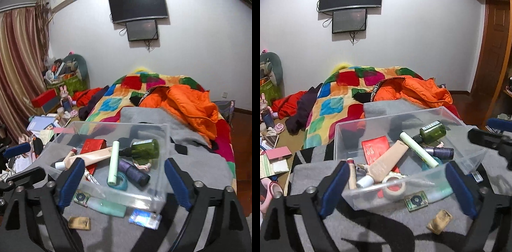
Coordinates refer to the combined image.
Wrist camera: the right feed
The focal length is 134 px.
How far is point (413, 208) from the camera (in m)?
0.182
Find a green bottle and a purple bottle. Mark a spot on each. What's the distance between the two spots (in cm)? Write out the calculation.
Green bottle: at (432, 131), depth ≈ 29.2 cm
Purple bottle: at (441, 153), depth ≈ 25.8 cm
Difference in the image plane ≈ 4.4 cm
Depth difference = 29.2 - 25.8 = 3.4 cm
Straight-line distance = √(difference in the image plane² + depth difference²) = √(4.4² + 3.4²) = 5.6 cm
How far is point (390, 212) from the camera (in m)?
0.180
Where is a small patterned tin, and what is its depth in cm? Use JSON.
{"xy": [416, 201], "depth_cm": 18.7}
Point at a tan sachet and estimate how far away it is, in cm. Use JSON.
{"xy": [440, 221], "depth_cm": 15.6}
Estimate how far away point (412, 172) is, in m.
0.248
